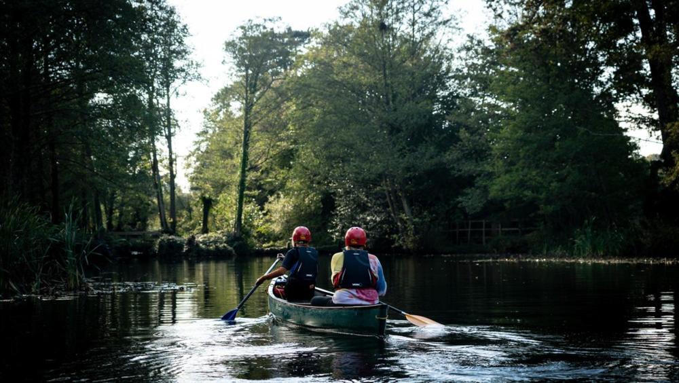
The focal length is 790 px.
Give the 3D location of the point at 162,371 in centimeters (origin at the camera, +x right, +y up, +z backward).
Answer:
(-200, -204, -898)

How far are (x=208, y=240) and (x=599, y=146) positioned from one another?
924 inches

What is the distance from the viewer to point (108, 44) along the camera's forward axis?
24.8 m

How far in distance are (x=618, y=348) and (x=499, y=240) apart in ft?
107

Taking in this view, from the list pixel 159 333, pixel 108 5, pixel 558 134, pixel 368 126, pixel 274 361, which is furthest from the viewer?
pixel 368 126

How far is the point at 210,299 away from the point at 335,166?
97.1 feet

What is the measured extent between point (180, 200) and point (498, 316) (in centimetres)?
6403

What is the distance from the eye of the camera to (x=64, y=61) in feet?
84.3

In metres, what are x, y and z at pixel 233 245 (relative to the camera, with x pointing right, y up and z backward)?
(-6.47, -3.29, -48.28)

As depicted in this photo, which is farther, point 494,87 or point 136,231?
point 136,231

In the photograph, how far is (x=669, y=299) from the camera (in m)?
16.1

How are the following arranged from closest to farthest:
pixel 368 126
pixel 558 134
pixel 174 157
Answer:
pixel 558 134
pixel 368 126
pixel 174 157

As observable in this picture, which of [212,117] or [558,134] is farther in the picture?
[212,117]

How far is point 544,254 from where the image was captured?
37.0 m

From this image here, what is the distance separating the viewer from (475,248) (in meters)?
43.8

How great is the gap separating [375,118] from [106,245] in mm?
16590

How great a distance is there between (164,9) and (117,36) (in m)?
5.16

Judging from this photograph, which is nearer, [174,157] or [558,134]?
[558,134]

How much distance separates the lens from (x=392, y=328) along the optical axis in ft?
40.9

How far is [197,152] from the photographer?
57906 millimetres

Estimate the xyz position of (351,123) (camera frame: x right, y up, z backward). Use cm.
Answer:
(68, 388, -4559)

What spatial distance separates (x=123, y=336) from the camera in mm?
12008

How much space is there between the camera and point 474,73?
44938 millimetres
